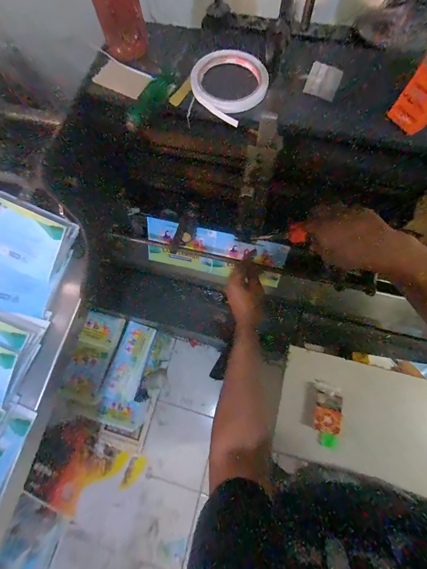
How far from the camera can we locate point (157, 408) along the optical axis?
4.181 feet

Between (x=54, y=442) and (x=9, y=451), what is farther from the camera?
(x=54, y=442)

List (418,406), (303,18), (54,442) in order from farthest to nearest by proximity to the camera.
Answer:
(54,442) → (418,406) → (303,18)

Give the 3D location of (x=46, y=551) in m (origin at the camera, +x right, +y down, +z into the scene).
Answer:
(-0.698, 1.113, 1.066)

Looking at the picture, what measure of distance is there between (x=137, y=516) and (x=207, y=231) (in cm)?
134.6

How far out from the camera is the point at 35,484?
3.779 feet

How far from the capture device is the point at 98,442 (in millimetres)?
1206

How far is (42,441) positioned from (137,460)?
454mm

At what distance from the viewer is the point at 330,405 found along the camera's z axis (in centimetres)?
58.4

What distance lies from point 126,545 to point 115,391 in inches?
27.66

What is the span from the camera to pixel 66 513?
114.6 cm

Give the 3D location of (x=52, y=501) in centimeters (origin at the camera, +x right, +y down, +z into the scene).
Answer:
(-72.5, 98.0, 115.2)

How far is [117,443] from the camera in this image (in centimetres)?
120.5

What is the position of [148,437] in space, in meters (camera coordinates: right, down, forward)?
(-0.310, 0.729, 1.221)

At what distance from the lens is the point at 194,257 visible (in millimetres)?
595

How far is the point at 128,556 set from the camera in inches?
43.44

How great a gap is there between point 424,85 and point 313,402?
0.591 m

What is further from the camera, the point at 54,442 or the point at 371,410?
the point at 54,442

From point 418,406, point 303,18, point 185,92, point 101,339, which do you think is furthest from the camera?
point 101,339

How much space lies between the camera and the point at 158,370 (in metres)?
1.290

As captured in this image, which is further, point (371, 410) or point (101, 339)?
point (101, 339)

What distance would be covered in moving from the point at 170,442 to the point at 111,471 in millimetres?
293

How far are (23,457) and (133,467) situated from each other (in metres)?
0.473
